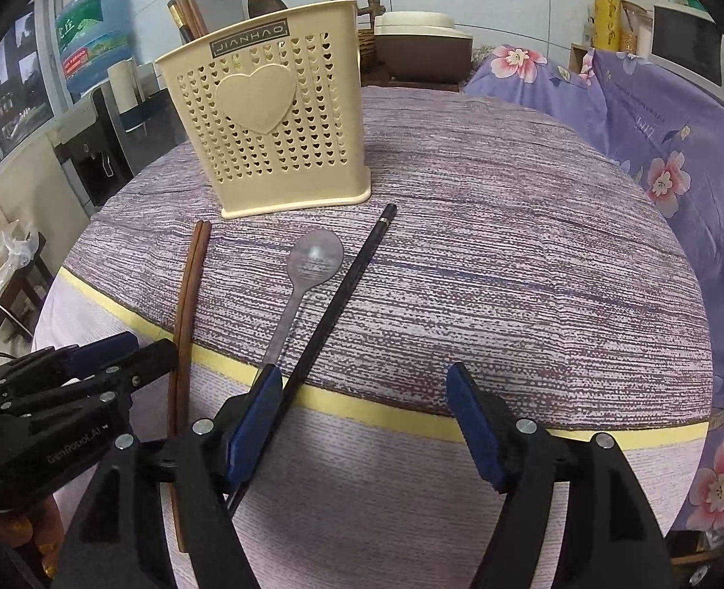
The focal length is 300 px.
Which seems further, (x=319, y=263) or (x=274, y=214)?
(x=274, y=214)

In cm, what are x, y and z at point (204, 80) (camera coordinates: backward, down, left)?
(-13.7, -14.2, 10.5)

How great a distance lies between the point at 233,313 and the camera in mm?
167

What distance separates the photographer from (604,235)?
0.18 m

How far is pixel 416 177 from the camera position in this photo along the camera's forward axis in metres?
0.24

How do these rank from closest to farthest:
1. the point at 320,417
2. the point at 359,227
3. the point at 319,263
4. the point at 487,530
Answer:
the point at 487,530 → the point at 320,417 → the point at 319,263 → the point at 359,227

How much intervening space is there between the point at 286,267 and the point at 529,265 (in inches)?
6.21

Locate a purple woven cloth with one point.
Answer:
(507, 270)

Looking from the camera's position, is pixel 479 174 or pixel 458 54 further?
pixel 458 54

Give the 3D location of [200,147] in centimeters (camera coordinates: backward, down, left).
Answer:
(-18.0, -11.1, 12.3)

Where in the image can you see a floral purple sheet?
[651,140]

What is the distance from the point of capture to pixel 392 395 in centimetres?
12.9

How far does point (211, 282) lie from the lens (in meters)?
0.19

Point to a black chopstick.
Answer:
(335, 303)

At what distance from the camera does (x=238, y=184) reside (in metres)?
0.21

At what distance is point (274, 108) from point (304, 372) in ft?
0.54

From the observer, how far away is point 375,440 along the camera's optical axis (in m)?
0.12

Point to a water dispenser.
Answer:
(95, 34)

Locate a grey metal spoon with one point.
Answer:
[306, 274]

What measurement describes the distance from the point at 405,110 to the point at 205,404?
1.439 feet

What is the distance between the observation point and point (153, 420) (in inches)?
4.89

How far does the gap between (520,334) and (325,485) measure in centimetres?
12.0
